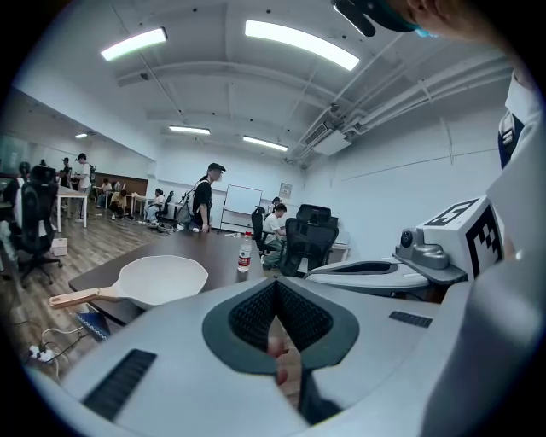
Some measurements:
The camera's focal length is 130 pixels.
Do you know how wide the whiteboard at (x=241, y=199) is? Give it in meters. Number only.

1.34

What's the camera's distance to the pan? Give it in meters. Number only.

0.41

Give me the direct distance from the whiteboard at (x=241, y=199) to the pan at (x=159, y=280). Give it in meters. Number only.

4.67

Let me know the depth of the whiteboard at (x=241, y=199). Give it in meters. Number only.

4.92

